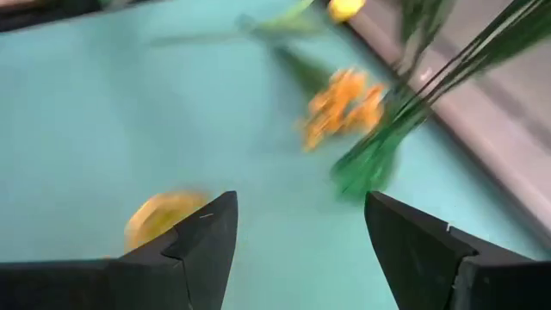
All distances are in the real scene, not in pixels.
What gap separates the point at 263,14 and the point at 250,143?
0.25 meters

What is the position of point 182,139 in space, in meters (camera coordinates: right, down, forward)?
(-0.117, -0.019, 0.330)

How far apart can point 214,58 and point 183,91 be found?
0.234ft

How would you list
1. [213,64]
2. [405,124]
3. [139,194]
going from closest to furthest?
[405,124] → [139,194] → [213,64]

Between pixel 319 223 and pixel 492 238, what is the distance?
0.615 ft

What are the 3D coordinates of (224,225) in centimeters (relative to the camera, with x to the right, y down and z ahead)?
(-1.7, 2.1, 8.3)

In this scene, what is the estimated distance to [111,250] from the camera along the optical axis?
0.27m

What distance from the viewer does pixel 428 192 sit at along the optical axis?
1.064 ft

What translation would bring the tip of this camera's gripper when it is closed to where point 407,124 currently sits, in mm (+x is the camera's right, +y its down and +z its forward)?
(92, -44, 117)

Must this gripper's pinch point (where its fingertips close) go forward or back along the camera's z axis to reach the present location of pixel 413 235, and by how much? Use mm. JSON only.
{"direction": "back", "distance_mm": 35}

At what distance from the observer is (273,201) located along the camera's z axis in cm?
30.5

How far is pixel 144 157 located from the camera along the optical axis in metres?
0.32

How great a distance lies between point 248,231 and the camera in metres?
0.29

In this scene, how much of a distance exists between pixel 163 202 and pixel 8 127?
28.0 cm

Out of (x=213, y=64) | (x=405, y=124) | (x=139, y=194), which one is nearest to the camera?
(x=405, y=124)

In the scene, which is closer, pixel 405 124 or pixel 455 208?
pixel 405 124

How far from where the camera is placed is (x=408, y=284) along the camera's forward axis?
0.08m

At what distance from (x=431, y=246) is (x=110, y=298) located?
0.219ft

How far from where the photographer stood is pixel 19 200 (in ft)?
0.94

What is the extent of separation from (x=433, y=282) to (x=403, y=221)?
1.7cm

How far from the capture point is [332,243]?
285 millimetres

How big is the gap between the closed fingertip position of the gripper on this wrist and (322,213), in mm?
195

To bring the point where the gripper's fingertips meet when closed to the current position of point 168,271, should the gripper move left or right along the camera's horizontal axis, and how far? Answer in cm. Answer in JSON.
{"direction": "left", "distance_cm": 3.2}

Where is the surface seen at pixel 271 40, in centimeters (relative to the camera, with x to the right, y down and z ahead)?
(-1.5, -17.8, 43.0)

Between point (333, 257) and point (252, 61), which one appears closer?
point (333, 257)

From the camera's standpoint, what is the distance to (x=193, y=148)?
1.066ft
